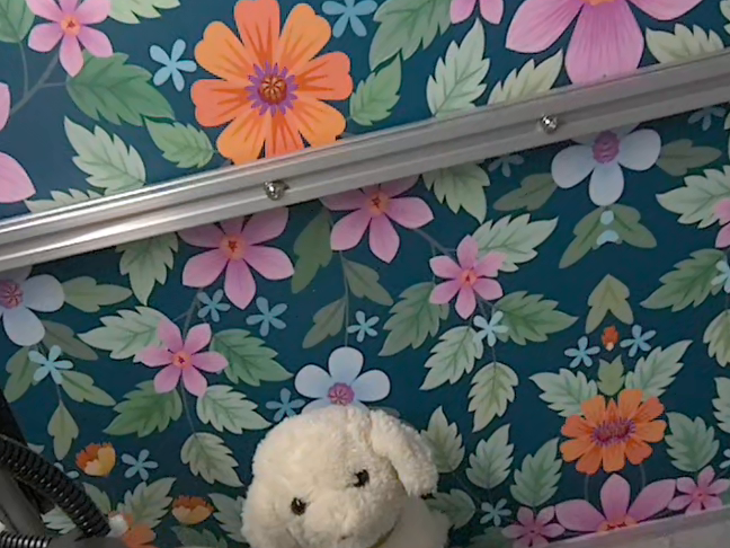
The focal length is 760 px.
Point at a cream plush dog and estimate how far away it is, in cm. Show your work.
Location: (346, 475)
Endpoints: (250, 486), (432, 491)
Apparent size = √((432 - 250)² + (491 - 486)²) = 182 px
Actual size ≈ 14.5 cm
Distance = focal length · actual size / apparent size = 760 · 14.5 / 182 = 60.5 cm
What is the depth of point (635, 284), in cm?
65.6
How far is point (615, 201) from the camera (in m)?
0.619
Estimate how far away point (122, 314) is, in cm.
63.7
